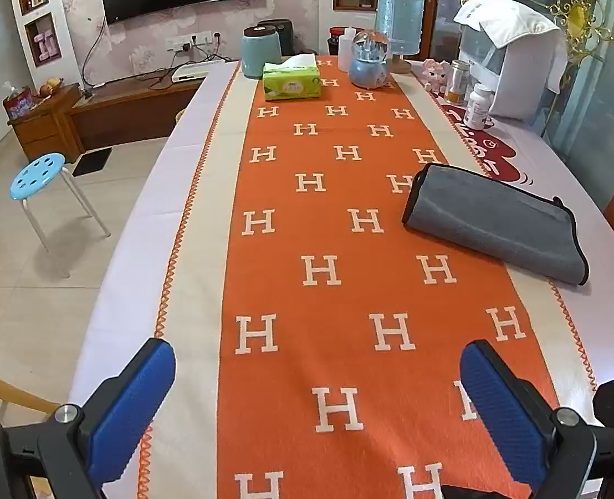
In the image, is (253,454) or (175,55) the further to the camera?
(175,55)

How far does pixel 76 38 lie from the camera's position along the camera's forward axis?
1.739m

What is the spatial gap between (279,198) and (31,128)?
7.968ft

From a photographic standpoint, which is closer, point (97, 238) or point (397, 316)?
point (397, 316)

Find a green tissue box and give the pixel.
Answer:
(291,81)

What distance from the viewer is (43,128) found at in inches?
69.50

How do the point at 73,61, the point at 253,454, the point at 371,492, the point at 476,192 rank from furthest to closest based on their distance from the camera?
the point at 73,61 → the point at 476,192 → the point at 253,454 → the point at 371,492

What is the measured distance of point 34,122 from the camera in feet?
5.620

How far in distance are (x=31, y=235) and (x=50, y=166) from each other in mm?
711

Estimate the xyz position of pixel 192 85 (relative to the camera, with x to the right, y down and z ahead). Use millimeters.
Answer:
(-707, -1001, 1840)

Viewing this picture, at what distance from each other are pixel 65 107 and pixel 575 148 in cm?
278.7

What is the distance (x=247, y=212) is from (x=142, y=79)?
7.192 feet

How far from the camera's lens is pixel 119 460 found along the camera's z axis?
6.7 centimetres

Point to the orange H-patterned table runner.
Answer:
(316,269)

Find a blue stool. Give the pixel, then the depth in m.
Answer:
[39,172], 1.128 m

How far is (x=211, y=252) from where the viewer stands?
1.457 feet

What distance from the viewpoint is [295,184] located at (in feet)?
1.754

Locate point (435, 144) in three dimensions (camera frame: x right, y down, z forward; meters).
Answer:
(0.255, -0.207, 0.622)

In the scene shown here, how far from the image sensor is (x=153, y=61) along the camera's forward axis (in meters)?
2.026

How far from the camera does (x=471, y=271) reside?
41.6 centimetres
